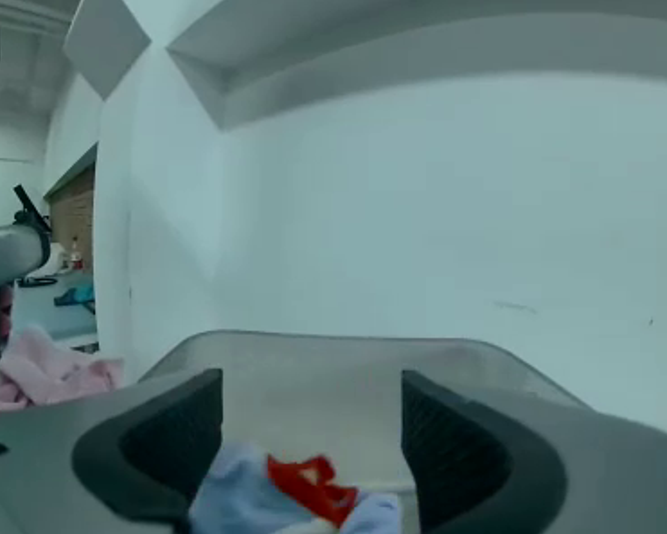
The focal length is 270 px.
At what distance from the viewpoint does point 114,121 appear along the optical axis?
47.3 centimetres

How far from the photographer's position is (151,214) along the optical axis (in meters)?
0.445

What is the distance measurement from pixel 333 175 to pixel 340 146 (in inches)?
1.74

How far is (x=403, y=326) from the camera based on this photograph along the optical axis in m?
0.360

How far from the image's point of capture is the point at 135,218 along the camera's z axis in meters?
0.420

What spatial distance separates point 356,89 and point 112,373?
519mm

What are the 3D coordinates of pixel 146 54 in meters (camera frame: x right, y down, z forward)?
(-0.363, -0.413, 0.367)

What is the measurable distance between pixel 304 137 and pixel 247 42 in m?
0.236

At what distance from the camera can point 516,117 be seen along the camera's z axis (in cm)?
25.1

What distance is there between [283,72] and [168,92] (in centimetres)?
23.5

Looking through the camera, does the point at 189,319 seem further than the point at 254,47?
Yes

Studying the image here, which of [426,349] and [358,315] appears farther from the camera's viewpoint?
[358,315]

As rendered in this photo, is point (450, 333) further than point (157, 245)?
No

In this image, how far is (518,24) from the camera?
21.7 cm

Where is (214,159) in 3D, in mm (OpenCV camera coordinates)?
(-259, -235, 531)

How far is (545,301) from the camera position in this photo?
26.5 cm

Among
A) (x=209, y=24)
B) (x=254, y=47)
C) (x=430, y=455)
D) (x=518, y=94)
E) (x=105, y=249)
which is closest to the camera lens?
(x=430, y=455)

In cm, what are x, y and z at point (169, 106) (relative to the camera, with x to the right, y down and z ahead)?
(-31.9, -31.2, 42.4)

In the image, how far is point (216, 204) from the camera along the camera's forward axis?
1.808 ft

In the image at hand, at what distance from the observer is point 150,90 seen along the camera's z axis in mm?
384

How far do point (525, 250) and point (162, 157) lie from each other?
60.1 cm

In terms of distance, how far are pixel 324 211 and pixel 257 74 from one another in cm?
32.5

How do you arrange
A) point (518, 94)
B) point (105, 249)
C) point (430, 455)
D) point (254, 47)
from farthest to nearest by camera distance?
point (105, 249) > point (254, 47) > point (518, 94) > point (430, 455)
